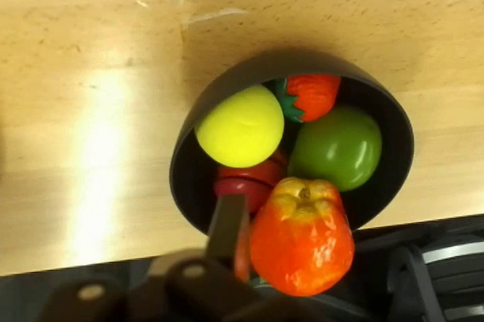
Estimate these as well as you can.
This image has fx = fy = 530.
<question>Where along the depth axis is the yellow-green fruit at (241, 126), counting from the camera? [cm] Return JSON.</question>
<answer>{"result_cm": 34.0}</answer>
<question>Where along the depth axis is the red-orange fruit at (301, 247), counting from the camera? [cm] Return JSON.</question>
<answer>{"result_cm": 35.1}</answer>
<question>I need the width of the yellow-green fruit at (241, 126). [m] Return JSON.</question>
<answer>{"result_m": 0.057}</answer>
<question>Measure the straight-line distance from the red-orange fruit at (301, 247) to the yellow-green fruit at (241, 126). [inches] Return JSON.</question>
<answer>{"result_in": 3.5}</answer>
